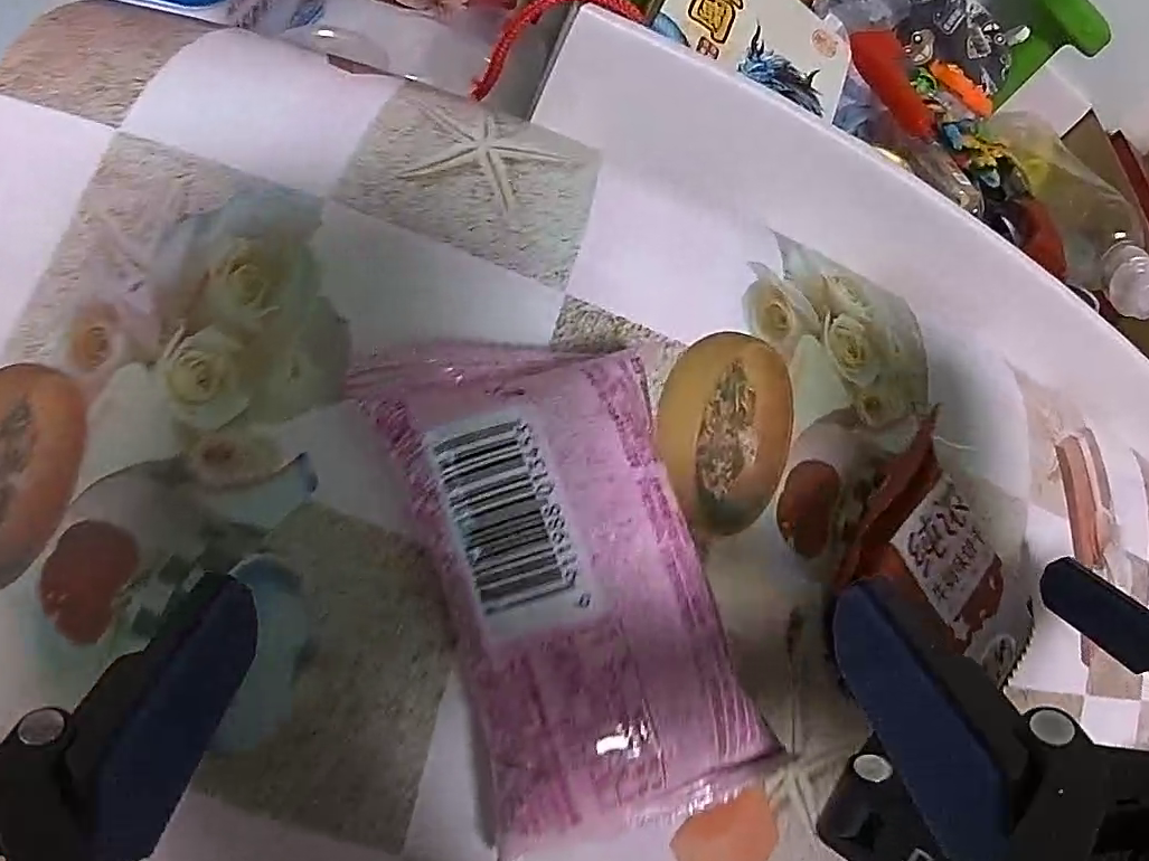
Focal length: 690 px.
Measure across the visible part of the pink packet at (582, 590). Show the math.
Physical size: about 4.4 cm
Edges: (456, 627), (697, 557)
Size in the image = sqrt((697 - 456)^2 + (627 - 557)^2) = 251 px
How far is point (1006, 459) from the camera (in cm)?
20.0
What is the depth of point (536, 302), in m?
0.160
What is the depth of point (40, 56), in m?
0.139
